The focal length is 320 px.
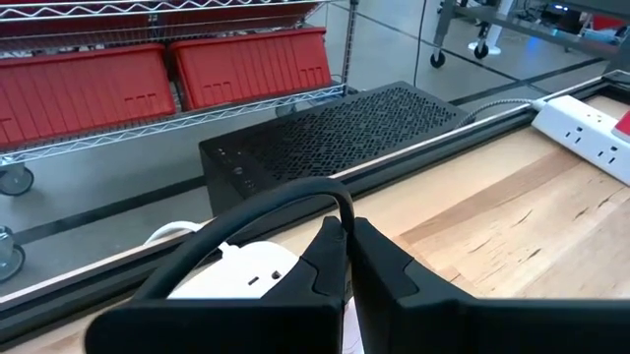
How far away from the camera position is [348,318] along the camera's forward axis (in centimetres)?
21.7

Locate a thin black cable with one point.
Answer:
[294, 197]

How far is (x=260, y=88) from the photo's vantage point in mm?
1129

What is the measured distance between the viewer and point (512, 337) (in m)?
0.036

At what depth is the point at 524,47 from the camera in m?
2.977

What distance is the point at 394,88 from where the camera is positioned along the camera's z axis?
2.818ft

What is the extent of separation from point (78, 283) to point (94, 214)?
4.003 feet

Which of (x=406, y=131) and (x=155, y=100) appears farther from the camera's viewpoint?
(x=155, y=100)

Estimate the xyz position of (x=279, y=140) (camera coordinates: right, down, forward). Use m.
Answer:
(-0.077, -0.081, 0.640)

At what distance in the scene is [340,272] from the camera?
0.222 feet

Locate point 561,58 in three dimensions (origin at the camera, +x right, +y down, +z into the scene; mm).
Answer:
(2161, -1081, 2794)

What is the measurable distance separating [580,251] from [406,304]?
0.311 metres

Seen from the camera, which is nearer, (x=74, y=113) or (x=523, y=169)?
(x=523, y=169)

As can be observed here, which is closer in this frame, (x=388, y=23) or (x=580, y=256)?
(x=580, y=256)

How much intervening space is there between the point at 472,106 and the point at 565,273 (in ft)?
6.390

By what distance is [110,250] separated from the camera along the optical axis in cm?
109.3

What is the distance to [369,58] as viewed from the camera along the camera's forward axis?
2489mm

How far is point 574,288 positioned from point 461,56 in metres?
2.836
